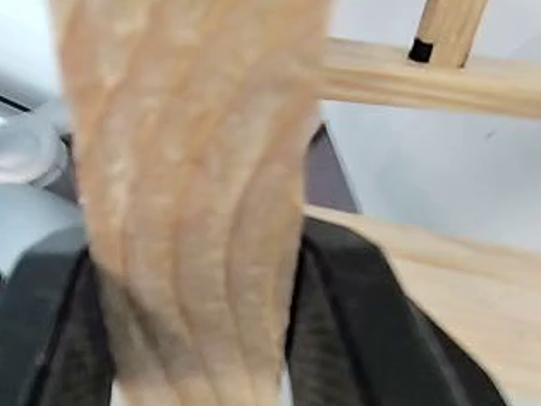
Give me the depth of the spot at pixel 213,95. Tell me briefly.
The spot at pixel 213,95 lies at roughly 6.4 cm from the camera.
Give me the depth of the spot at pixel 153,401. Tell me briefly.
The spot at pixel 153,401 lies at roughly 8.5 cm from the camera.
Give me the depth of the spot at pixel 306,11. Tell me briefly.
The spot at pixel 306,11 lies at roughly 6.4 cm from the camera.
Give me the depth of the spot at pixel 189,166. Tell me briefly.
The spot at pixel 189,166 lies at roughly 6.5 cm from the camera.
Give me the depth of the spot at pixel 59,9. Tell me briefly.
The spot at pixel 59,9 lies at roughly 5.9 cm from the camera.
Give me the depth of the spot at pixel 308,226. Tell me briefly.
The spot at pixel 308,226 lies at roughly 7.7 cm from the camera.
